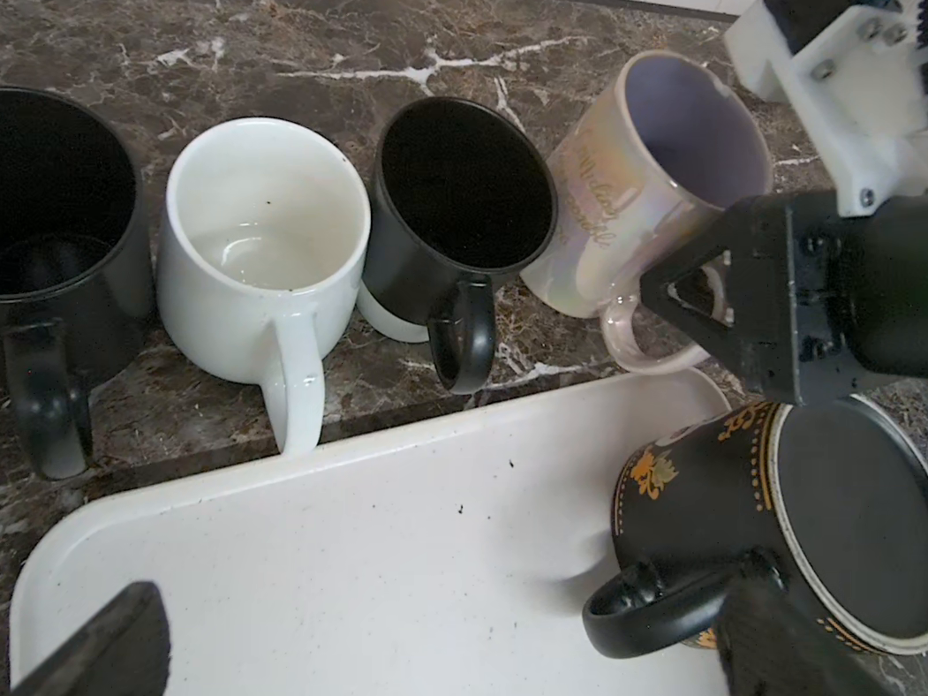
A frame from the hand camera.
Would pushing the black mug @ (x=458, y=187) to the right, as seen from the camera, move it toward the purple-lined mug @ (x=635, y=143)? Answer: Yes.
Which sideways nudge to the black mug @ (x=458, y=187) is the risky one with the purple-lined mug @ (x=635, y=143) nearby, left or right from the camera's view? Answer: Right.
